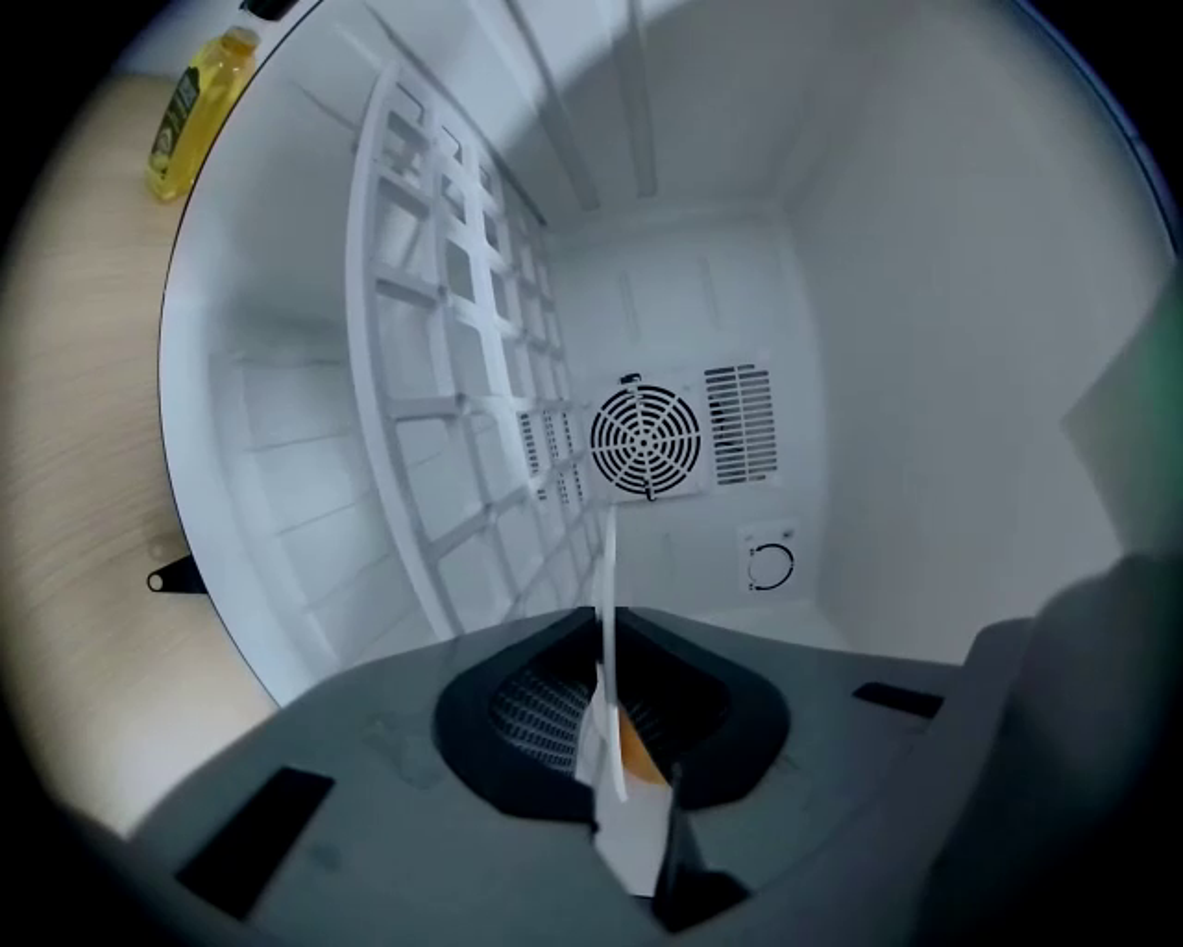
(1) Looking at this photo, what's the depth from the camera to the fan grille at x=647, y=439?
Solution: 195 millimeters
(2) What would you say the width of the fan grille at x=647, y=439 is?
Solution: 79 millimeters
